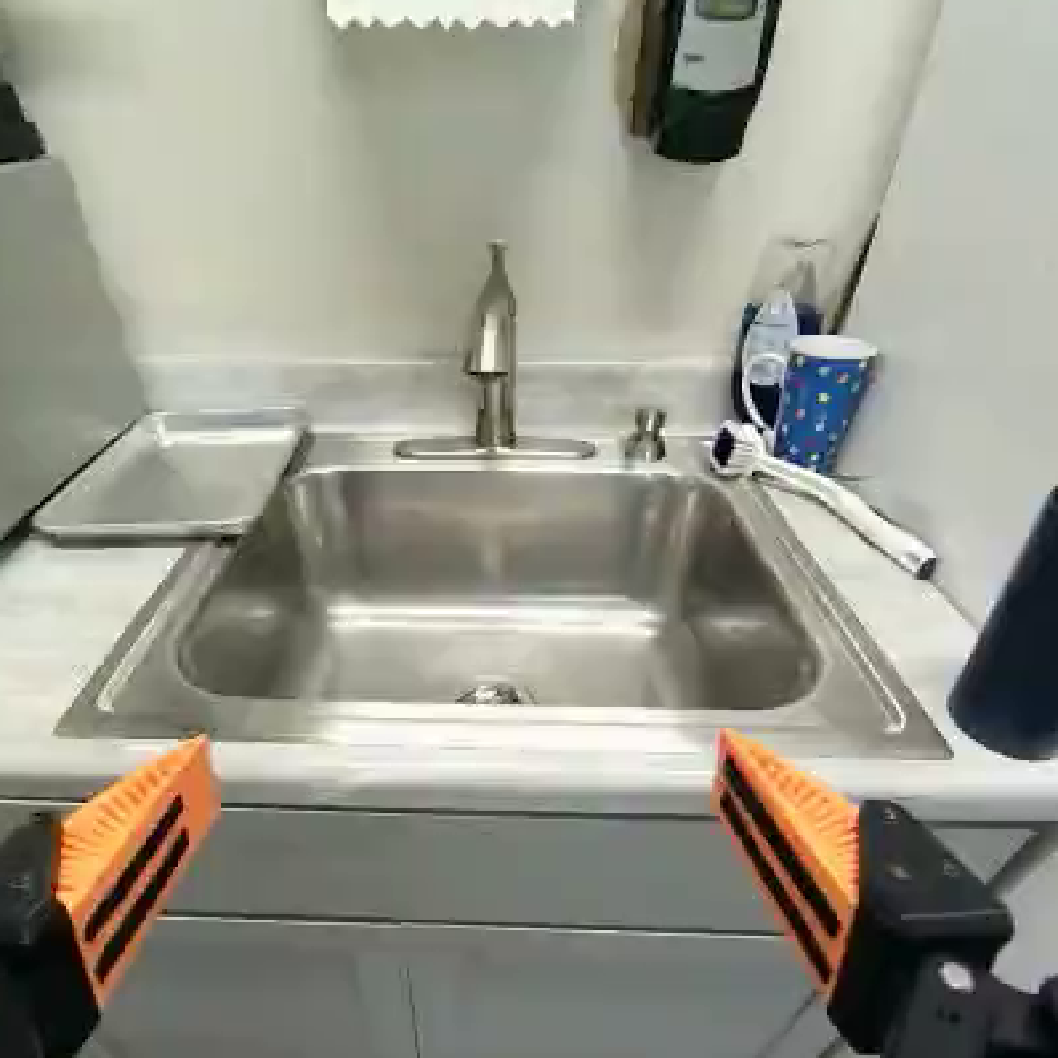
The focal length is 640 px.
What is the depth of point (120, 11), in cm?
64.8
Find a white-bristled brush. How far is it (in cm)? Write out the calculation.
Pixel: (737, 453)
Endpoints: (717, 441), (934, 553)
Size in pixels = √((934 - 717)² + (553 - 441)²) = 244 px
Actual size ≈ 25.7 cm
Distance = focal length × actual size / size in pixels = 640 × 25.7 / 244 = 67.4 cm
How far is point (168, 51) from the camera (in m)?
0.670
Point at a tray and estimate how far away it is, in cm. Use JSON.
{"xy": [187, 474], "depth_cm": 77.1}
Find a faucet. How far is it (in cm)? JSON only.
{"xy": [495, 445], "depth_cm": 79.8}
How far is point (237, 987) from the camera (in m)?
0.642
